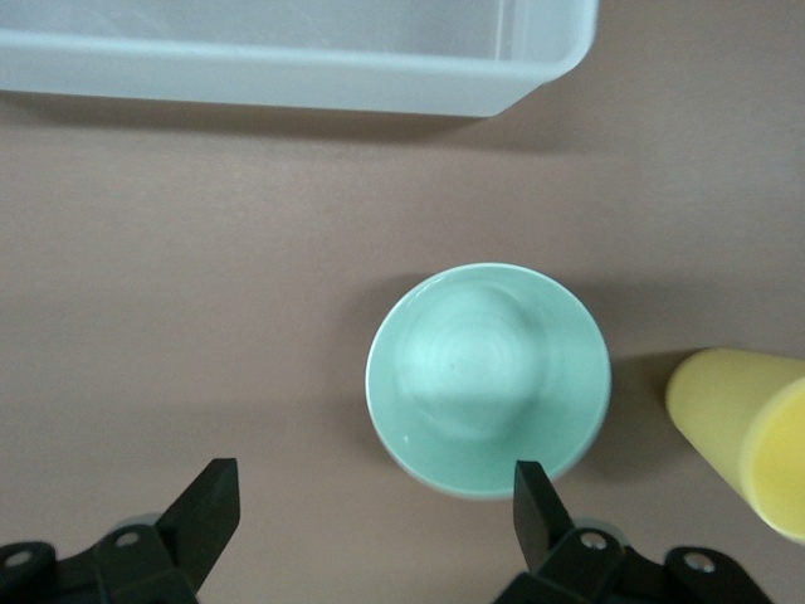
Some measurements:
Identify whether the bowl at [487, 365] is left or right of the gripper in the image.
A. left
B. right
B.
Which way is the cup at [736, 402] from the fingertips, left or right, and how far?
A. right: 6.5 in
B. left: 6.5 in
A.
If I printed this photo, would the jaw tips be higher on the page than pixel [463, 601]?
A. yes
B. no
A.
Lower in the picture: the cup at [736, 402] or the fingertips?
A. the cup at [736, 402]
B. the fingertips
B.
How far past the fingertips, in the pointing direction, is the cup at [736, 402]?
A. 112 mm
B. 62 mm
B.
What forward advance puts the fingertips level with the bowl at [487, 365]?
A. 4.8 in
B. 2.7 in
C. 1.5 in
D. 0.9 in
A.
